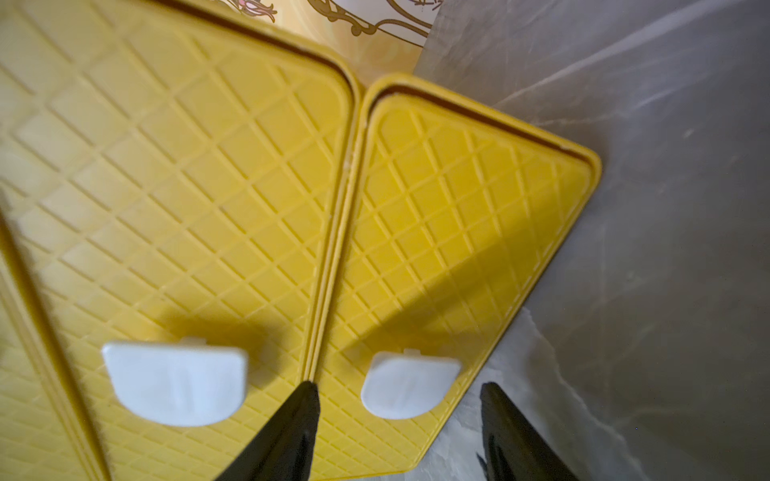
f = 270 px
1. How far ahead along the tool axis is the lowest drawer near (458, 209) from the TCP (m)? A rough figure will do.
0.01 m
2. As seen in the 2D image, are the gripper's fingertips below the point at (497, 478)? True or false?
false
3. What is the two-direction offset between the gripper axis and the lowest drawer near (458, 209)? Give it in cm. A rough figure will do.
right by 2 cm / up by 6 cm
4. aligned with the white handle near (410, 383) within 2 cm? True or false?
true
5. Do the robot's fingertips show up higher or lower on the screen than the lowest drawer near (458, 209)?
lower
